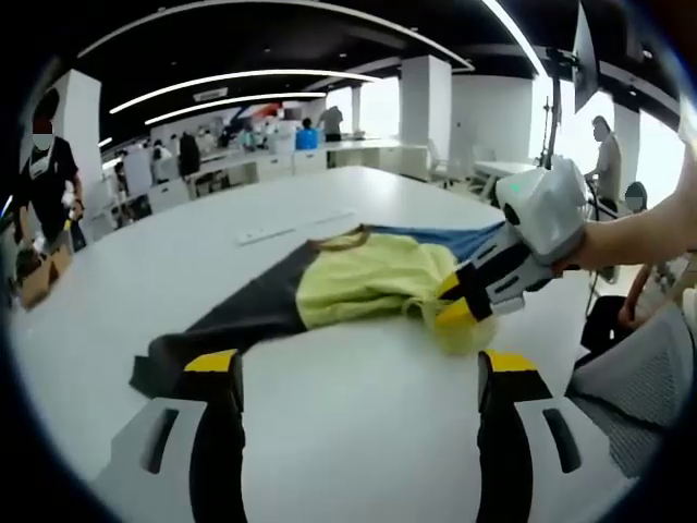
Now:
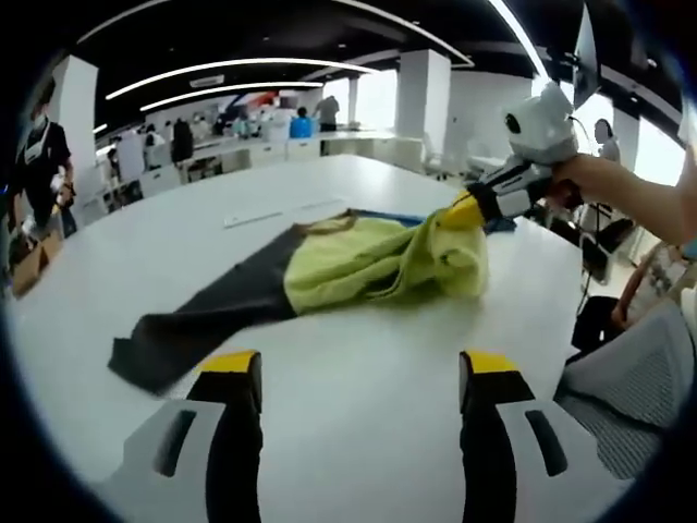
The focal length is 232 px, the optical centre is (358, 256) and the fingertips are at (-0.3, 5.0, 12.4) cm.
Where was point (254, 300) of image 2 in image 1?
[267, 315]
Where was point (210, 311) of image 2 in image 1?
[225, 326]
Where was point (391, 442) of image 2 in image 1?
[407, 445]
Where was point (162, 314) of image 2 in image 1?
[179, 333]
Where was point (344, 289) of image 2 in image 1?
[357, 304]
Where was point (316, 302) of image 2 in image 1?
[330, 317]
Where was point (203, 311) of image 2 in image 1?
[217, 327]
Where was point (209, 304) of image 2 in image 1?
[224, 320]
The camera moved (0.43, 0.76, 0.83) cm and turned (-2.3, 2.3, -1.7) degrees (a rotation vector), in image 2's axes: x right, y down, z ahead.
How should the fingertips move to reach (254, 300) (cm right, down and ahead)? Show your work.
Match in image 1: (267, 315)
Lens distortion: small
With the camera's turn undone = (267, 315) rotated by (2.3, -2.3, 1.7) degrees = (255, 303)
Disparity in y = 303 - 300 = 3 px, too small to triangulate
Estimated depth ≈ 25.5 cm
Right of the camera ≈ -12.5 cm
Down from the camera ≈ 5.2 cm
Offset = (right, down, depth) - fingertips = (-12.5, 5.2, 25.5) - (-0.3, 5.0, 12.4) = (-12.2, 0.2, 13.1) cm
Would the fingertips close on that exact spot? no
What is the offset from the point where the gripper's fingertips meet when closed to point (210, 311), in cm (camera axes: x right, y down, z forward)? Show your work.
Match in image 1: (225, 326)
Lens distortion: too large to triangulate
Estimated depth ≈ 22.3 cm
Right of the camera ≈ -17.0 cm
Down from the camera ≈ 6.3 cm
Offset = (right, down, depth) - fingertips = (-17.0, 6.3, 22.3) - (-0.3, 5.0, 12.4) = (-16.7, 1.3, 9.9) cm
Would the fingertips close on that exact spot? no
